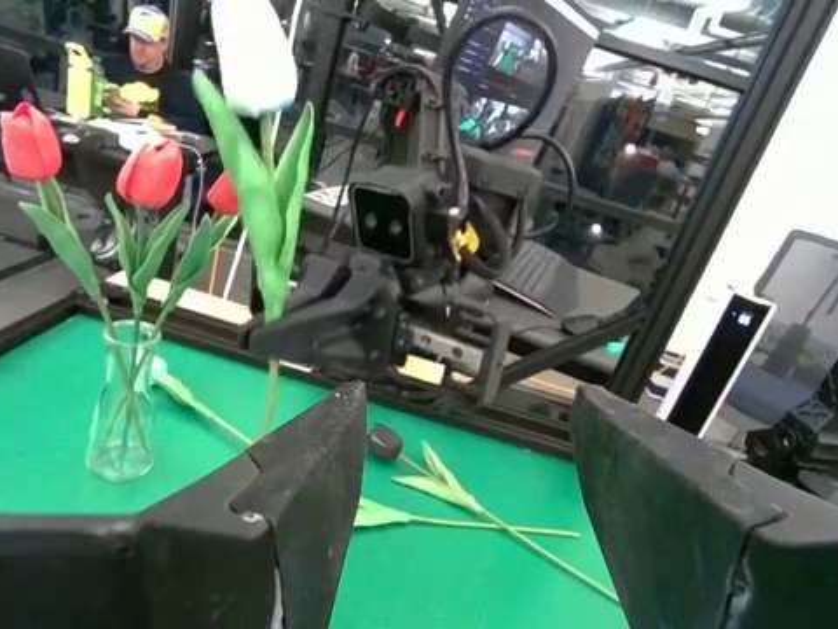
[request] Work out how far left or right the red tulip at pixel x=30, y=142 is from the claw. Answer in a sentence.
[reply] Seen from the wrist camera, the red tulip at pixel x=30, y=142 is offset from the fingertips by 25.0 cm left.
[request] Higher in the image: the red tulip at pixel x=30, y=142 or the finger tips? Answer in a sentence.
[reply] In the image, the red tulip at pixel x=30, y=142 appears higher than the finger tips.
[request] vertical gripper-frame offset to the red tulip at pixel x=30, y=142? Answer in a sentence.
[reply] According to the wrist camera, the red tulip at pixel x=30, y=142 sits relative to the claw's center line at 4.0 cm up.
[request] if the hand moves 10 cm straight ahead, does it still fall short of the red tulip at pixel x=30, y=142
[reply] Yes.
